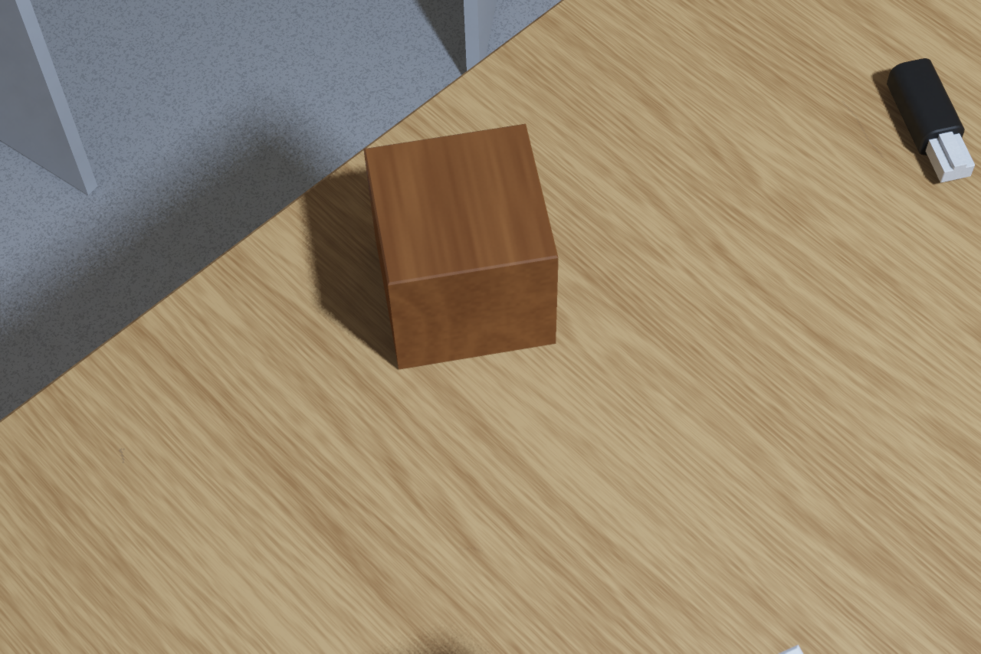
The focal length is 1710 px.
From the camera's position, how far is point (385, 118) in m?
1.784

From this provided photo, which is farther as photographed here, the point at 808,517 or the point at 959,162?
the point at 959,162

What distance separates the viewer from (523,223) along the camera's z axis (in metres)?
0.545

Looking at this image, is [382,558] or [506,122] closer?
[382,558]

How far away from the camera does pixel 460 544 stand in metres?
0.547

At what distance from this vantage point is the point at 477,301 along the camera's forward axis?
552 millimetres

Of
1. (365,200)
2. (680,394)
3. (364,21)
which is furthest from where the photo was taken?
(364,21)

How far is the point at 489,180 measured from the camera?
0.554 meters

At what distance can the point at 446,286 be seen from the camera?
54.1 cm

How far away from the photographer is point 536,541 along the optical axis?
0.547m

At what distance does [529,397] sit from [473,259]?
61 millimetres

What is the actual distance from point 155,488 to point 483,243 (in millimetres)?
135

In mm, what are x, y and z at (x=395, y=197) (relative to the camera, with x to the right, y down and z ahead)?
(-31, -42, 552)

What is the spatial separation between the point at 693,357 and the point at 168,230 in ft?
3.952

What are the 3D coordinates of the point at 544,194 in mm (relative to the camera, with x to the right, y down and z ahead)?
(20, -48, 618)

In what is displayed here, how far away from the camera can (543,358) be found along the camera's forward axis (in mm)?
583

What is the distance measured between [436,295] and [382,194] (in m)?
0.038
